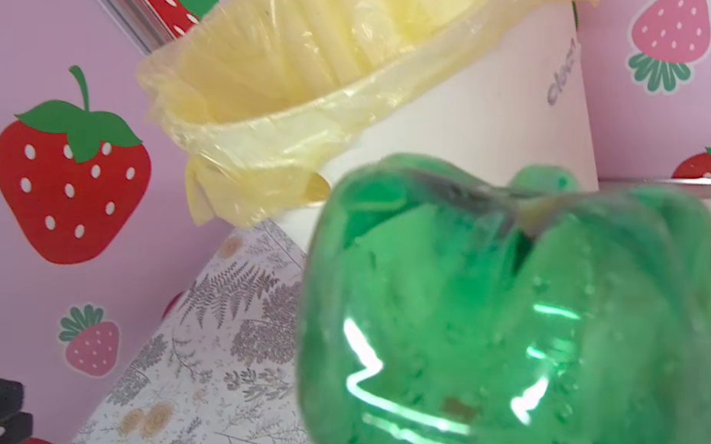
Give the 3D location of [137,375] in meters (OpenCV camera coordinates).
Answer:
(-0.254, 0.177, 0.704)

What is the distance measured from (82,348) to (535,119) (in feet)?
2.240

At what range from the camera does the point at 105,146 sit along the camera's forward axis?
2.494 ft

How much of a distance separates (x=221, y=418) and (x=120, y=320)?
275 mm

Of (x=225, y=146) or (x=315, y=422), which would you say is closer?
(x=315, y=422)

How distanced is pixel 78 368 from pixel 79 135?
0.277 meters

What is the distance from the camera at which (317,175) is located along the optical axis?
26.5 centimetres

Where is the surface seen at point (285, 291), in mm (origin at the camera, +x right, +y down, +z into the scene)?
(-78, 80, 666)

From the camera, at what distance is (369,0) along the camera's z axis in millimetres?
453

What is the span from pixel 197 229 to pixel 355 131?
0.654 meters

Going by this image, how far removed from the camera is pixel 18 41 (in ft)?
2.260

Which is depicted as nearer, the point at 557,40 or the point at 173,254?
the point at 557,40

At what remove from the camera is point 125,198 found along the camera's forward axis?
780 millimetres

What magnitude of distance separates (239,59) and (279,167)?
18.7 centimetres

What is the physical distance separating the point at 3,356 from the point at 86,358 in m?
0.086

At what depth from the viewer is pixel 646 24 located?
39.7cm

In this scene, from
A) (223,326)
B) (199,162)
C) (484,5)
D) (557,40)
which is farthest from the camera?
(223,326)

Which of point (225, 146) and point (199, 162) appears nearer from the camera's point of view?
point (225, 146)

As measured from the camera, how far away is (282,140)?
25.3 cm

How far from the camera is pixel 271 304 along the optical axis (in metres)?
0.663

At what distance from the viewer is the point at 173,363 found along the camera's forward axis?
68.4 cm

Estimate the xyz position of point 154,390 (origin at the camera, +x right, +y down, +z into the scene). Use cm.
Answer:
(-22.4, 18.5, 67.0)

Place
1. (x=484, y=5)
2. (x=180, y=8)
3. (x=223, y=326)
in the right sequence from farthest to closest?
(x=180, y=8), (x=223, y=326), (x=484, y=5)
